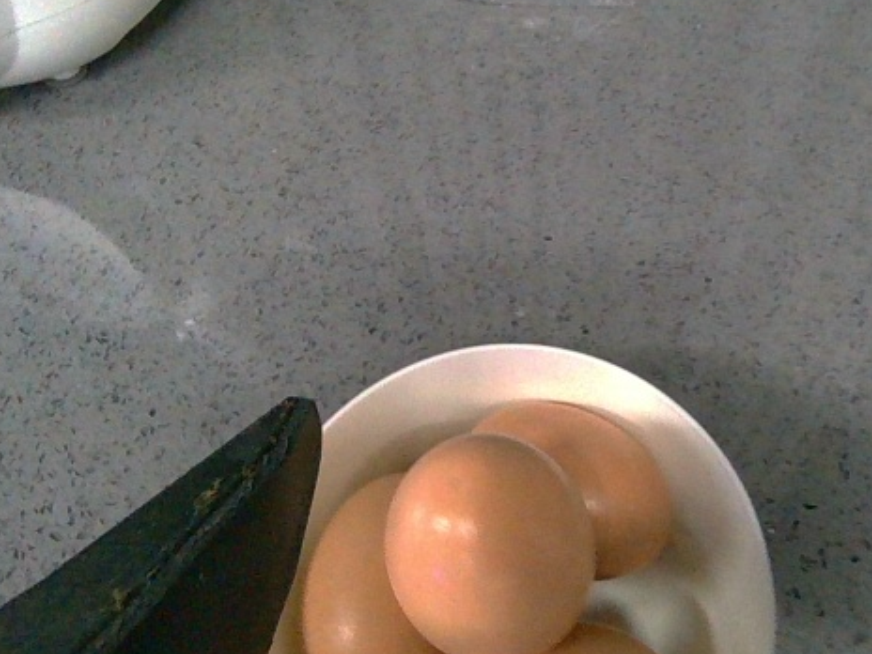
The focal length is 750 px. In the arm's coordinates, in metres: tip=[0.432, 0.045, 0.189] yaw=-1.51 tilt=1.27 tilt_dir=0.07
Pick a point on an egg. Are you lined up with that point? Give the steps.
Egg: pixel (487, 527)
Where the gripper would land if it went straight down: (597, 601)
Offset right in the picture ~ -0.021 m
Offset up in the picture ~ 0.006 m
Picture right, in the arm's axes = (cos(yaw), sin(yaw)) = (cos(-1.51), sin(-1.51)) = (0.061, -0.998)
Picture up, in the arm's axes = (-sin(yaw), cos(yaw)) = (0.998, 0.061)
Move = offset right * picture right + offset up * picture up = -0.021 * (0.061, -0.998) + 0.006 * (0.998, 0.061) = (0.005, 0.021) m
Target = tip + move = (0.432, 0.045) + (0.005, 0.021) = (0.437, 0.066) m
Length of the move = sqrt(0.005**2 + 0.021**2) = 0.022 m
Lined up (within 0.02 m)? 0.022 >= 0.02, so no
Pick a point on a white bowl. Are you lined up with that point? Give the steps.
White bowl: pixel (701, 604)
Where the gripper would land if it went straight down: (597, 601)
Offset right in the picture ~ 0.028 m
Offset up in the picture ~ 0.011 m
Picture right, in the arm's axes = (cos(yaw), sin(yaw)) = (cos(-1.51), sin(-1.51)) = (0.061, -0.998)
Picture up, in the arm's axes = (-sin(yaw), cos(yaw)) = (0.998, 0.061)
Move = offset right * picture right + offset up * picture up = 0.028 * (0.061, -0.998) + 0.011 * (0.998, 0.061) = (0.013, -0.027) m
Target = tip + move = (0.432, 0.045) + (0.013, -0.027) = (0.445, 0.018) m
Length of the move = sqrt(0.013**2 + (-0.027)**2) = 0.030 m
Lined up (within 0.02 m)? 0.030 >= 0.02, so no
